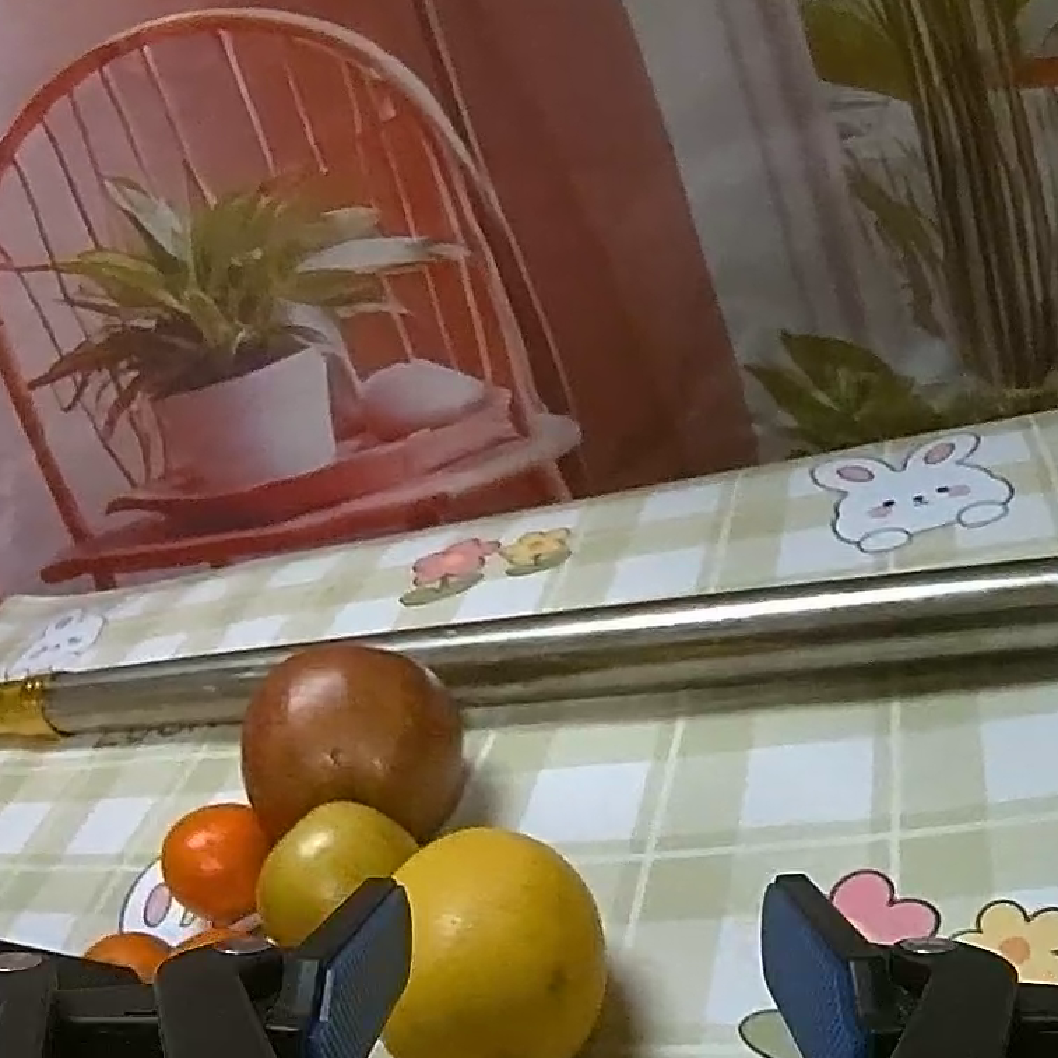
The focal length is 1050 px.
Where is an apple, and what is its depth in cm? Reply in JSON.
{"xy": [354, 747], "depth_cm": 27.9}
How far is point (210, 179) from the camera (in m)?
0.585
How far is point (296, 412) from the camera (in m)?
0.679
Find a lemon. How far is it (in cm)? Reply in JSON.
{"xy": [501, 963], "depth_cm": 20.2}
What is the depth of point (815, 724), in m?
0.295
